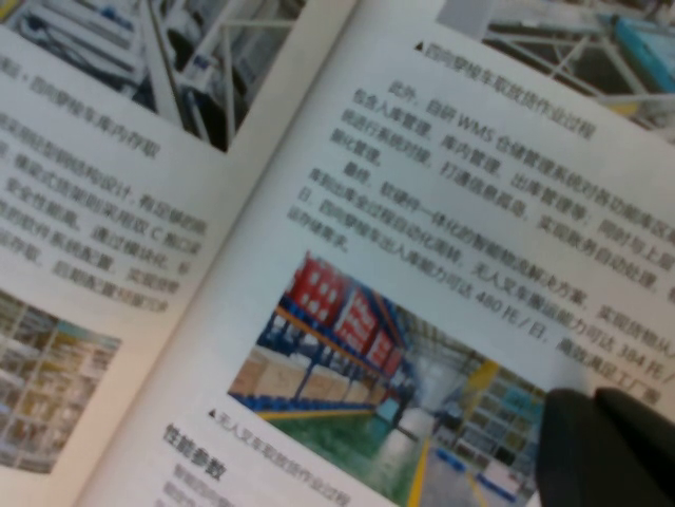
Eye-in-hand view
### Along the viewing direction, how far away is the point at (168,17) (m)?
0.122

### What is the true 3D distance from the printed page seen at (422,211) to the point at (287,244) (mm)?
29

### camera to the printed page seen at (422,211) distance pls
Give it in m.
0.131

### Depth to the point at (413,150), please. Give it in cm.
13.2

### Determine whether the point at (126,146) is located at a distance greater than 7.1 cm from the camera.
Yes.

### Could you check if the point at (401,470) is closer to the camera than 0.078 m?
No.

